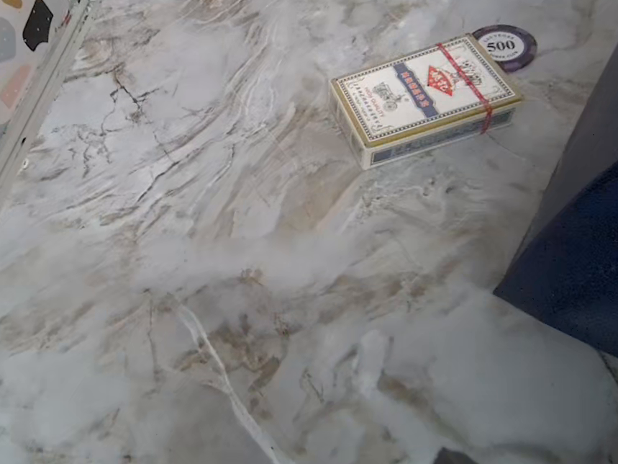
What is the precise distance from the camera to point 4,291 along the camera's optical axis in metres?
0.27

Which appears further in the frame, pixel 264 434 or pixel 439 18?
pixel 439 18

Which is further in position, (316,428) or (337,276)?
(337,276)

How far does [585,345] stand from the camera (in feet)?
0.83

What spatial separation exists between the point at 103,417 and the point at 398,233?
179 mm

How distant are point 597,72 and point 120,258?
30.6 cm

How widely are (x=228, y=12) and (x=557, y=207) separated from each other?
0.978 ft

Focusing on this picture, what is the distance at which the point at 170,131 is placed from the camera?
32.9 centimetres

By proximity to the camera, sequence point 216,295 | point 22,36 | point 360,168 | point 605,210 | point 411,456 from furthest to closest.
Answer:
point 22,36 → point 360,168 → point 216,295 → point 411,456 → point 605,210

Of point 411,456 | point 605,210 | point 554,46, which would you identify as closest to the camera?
point 605,210

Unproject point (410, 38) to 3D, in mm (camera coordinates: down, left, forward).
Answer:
(-129, -66, 365)

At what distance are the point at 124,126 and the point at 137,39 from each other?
98 mm

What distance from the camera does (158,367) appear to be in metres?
0.24

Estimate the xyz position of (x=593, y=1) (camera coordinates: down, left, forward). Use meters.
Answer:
(-0.145, -0.180, 0.372)

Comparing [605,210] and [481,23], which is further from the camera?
[481,23]

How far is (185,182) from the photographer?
305 millimetres

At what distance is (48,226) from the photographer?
29.0cm

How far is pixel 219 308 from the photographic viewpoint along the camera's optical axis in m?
0.26

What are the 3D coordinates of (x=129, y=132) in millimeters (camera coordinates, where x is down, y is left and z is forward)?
(-68, 132, 331)

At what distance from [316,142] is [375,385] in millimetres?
143

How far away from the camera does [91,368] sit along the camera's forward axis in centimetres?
24.4

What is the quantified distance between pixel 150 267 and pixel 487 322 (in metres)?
0.17

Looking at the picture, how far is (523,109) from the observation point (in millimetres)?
325
